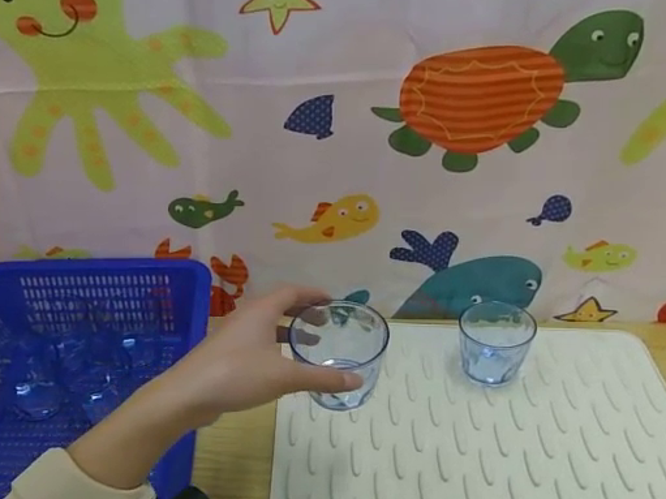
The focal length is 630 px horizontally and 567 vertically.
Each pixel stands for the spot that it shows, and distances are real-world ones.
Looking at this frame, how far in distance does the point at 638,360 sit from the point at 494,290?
0.547 ft

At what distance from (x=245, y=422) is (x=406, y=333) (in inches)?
9.07

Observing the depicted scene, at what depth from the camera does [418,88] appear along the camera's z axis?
0.600 m

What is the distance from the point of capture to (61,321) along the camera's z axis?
2.190 feet

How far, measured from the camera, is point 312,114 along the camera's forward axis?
23.75 inches

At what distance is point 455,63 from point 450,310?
317mm

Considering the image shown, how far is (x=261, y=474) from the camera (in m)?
0.572

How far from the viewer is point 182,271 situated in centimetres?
68.8

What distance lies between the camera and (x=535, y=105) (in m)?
0.616

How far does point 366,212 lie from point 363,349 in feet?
0.712

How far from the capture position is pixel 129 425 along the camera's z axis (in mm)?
341

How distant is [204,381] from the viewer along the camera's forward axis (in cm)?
36.9

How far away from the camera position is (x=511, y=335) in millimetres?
680

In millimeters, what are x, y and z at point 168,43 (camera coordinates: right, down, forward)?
(-146, -202, 564)

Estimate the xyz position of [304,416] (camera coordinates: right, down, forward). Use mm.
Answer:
(-29, 188, 629)

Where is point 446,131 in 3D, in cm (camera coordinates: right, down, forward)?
(10.4, -12.0, 61.9)
